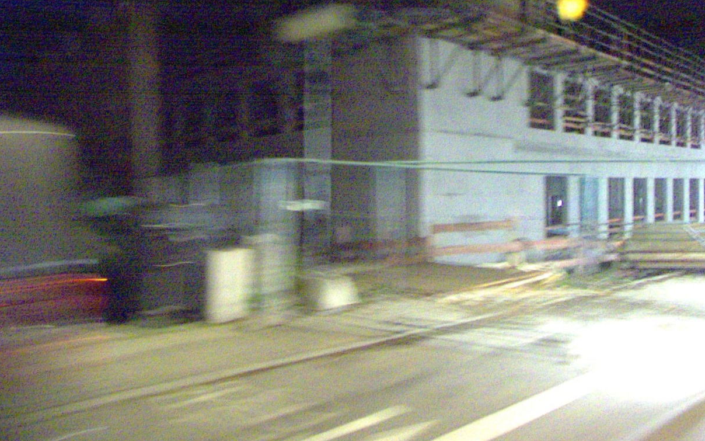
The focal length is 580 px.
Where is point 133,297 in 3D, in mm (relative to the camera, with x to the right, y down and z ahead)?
(-2662, 902, 6893)

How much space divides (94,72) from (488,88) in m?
14.3

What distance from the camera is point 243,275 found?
24.1 ft

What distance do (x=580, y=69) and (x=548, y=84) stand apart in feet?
13.8

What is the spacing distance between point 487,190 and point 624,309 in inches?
506

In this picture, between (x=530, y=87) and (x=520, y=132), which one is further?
(x=530, y=87)

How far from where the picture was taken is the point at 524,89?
76.6 ft

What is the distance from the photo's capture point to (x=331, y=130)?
21.6m

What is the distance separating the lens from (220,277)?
717cm

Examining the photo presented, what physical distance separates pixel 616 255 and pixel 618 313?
26.9ft

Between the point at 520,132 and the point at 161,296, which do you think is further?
the point at 520,132

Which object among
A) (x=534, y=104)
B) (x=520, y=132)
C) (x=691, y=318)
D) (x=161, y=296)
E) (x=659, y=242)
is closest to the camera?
(x=161, y=296)

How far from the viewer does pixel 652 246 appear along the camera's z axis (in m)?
14.4

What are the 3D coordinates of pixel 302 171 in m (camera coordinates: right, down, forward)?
(-2.02, -1.88, 22.87)

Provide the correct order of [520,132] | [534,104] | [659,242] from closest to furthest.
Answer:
1. [659,242]
2. [520,132]
3. [534,104]

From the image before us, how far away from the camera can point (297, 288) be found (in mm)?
8420

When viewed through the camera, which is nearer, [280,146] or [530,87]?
[280,146]

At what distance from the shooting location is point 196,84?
1057 inches

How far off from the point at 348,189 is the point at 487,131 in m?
5.46

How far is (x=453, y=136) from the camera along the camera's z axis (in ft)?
65.4

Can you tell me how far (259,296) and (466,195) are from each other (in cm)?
1424

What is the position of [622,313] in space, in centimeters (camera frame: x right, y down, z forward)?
(380, 126, 851)

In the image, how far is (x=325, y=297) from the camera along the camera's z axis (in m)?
7.85
